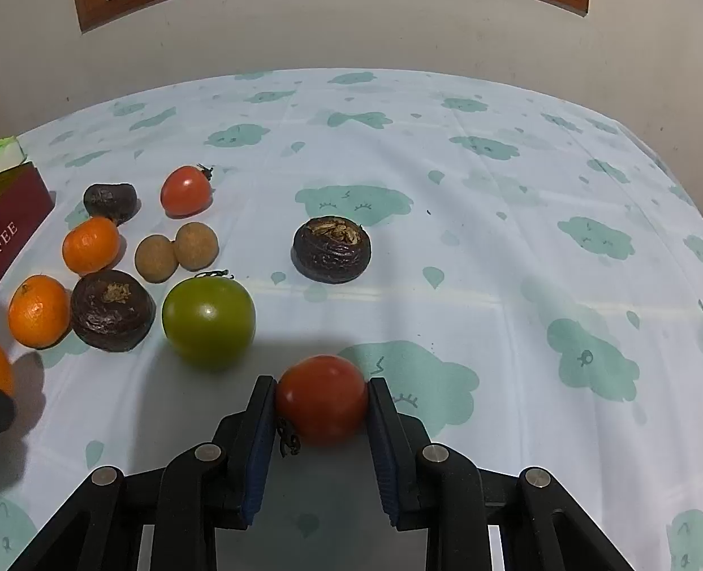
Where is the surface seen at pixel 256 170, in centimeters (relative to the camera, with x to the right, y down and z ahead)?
(-6.9, -8.6, 24.3)

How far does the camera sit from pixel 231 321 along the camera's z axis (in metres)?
0.121

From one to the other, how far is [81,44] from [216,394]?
4.518ft

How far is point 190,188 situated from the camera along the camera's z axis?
7.62 inches

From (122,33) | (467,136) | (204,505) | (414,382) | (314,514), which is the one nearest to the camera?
(204,505)

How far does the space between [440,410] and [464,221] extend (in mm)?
122

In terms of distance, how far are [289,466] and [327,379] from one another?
3.7cm

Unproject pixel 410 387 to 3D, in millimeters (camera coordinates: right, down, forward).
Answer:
(24, 40, 132)

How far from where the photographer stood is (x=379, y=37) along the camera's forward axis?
74.0 cm

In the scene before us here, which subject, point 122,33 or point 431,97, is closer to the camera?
point 431,97

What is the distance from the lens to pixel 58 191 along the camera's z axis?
0.821ft

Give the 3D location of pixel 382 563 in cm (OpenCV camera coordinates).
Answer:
(1.2, 8.9, 8.6)

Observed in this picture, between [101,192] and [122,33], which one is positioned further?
[122,33]

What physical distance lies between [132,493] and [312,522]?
0.061m

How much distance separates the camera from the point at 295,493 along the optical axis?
0.103m

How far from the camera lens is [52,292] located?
129 millimetres

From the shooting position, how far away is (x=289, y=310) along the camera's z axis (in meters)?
0.157

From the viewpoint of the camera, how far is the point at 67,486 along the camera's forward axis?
0.295ft

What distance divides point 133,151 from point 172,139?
44mm

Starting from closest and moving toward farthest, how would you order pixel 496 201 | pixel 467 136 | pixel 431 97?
pixel 496 201 < pixel 467 136 < pixel 431 97

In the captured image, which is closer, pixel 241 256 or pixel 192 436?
pixel 192 436

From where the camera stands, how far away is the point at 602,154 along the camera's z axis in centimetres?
31.5

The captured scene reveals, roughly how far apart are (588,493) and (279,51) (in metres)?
1.042
